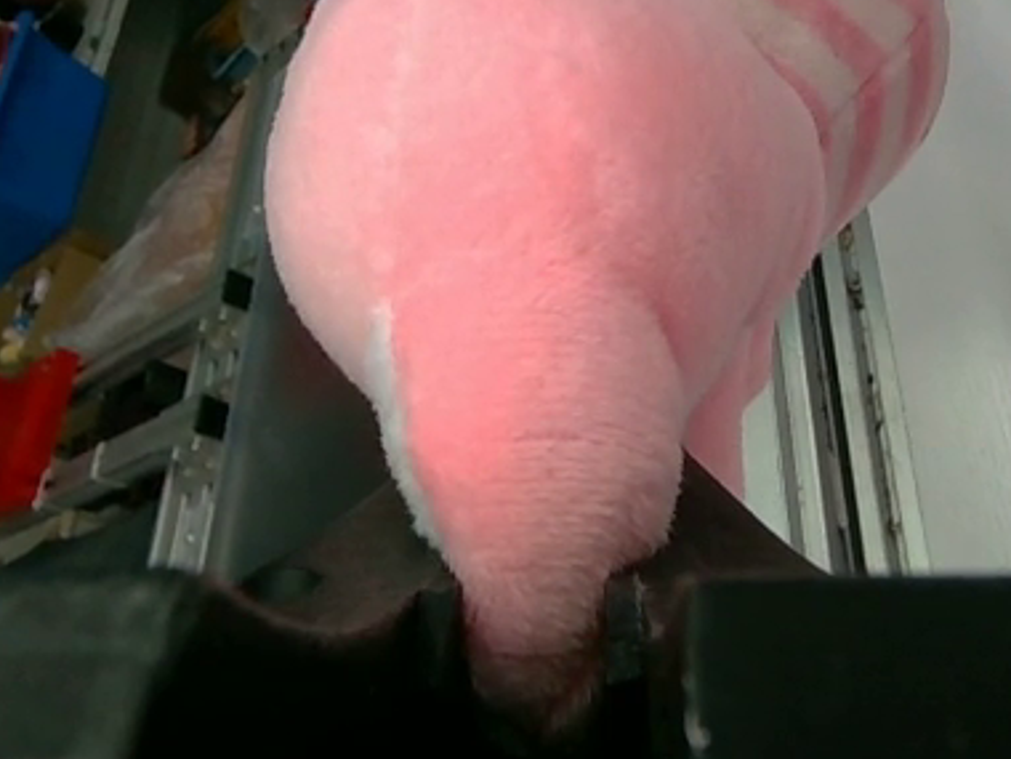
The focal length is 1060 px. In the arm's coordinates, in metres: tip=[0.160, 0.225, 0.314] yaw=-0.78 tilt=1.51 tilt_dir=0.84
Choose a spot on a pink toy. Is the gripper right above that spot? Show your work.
Pink toy: pixel (623, 62)
Spot straight below the gripper: (572, 378)
Offset right in the image ≈ 0.039 m
Offset up in the image ≈ 0.008 m
Image right, in the arm's axes = (cos(yaw), sin(yaw)) = (cos(-0.78), sin(-0.78)) = (0.711, -0.703)
Image up, in the arm's axes = (-sin(yaw), cos(yaw)) = (0.703, 0.711)
Move = offset right × image right + offset up × image up = 0.039 × (0.711, -0.703) + 0.008 × (0.703, 0.711) = (0.033, -0.022) m
New position = tip + move = (0.160, 0.225) + (0.033, -0.022) = (0.193, 0.203) m
Distance to move = √(0.033² + (-0.022)²) = 0.040 m
Lined up (within 0.02 m)? 0.040 ≥ 0.02, so no
